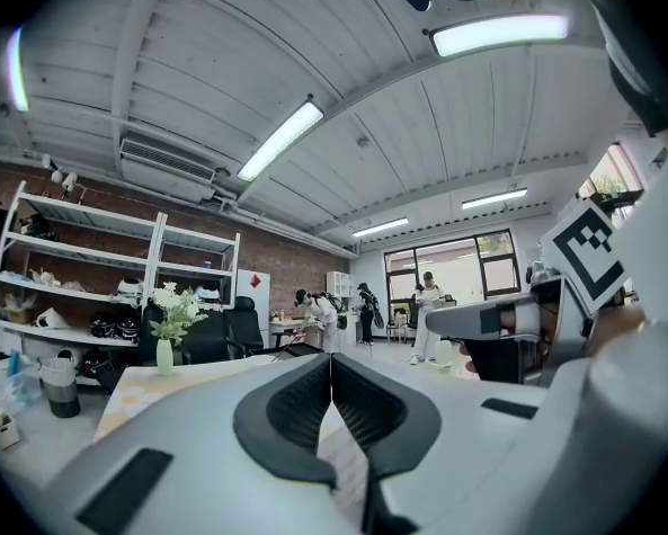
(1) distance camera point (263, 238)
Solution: It's about 3081mm away.
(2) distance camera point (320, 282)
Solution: It's about 4205mm away.
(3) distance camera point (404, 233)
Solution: It's about 4388mm away.
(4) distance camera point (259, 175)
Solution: It's about 1983mm away.
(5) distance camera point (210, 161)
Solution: It's about 1725mm away.
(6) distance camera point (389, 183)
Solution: It's about 2470mm away.
